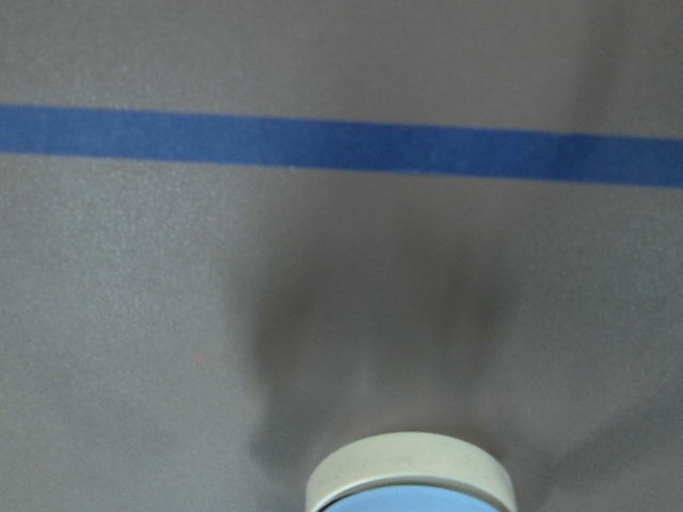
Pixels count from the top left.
1. Tell me the distance between the camera and the bell at (411,474).
~5.3 inches.
2. Tell me if the point at (589,25) is farther away than the point at (37,444).
No.
3. What's the distance to the point at (228,48) from the camera position?
~3.7 inches.
4. the depth at the point at (24,180)?
~4.3 inches.
5. How far would I have to move to get from the point at (399,123) to the bell at (411,474) in a straight line?
~3.7 inches.
6. How far does the point at (475,357) lie from the point of view of this shot?
~5.1 inches.
7. camera to the point at (22,89) distance pls
~3.9 inches.
